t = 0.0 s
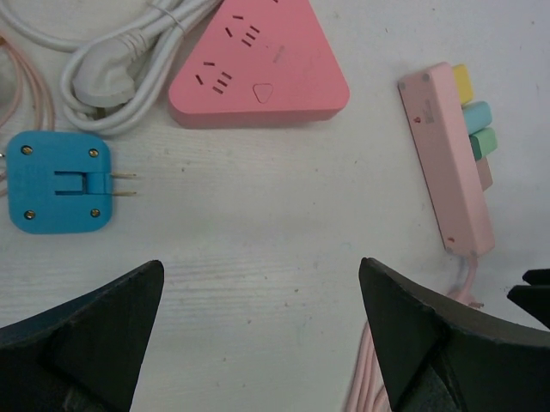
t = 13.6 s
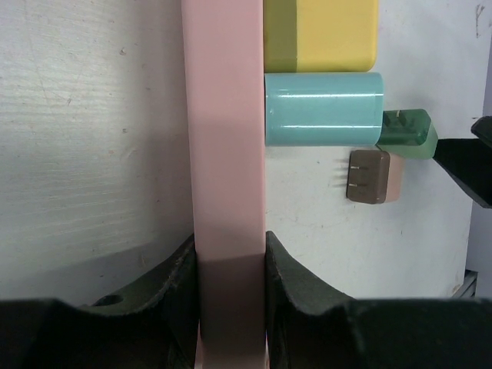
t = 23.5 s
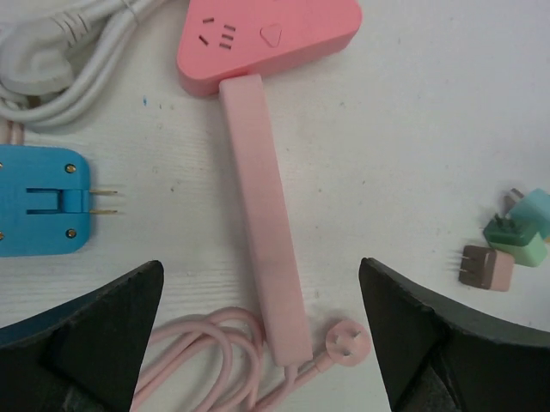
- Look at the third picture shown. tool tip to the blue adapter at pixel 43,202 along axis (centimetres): 5
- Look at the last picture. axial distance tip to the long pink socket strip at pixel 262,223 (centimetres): 6
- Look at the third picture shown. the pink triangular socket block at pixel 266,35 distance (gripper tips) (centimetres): 15
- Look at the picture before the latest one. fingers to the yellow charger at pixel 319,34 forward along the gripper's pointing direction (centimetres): 4
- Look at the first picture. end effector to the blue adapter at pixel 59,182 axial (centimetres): 7
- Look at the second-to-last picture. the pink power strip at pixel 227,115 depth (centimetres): 10
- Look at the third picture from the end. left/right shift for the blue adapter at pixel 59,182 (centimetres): left: 13
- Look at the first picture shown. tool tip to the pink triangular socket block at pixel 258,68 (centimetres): 15
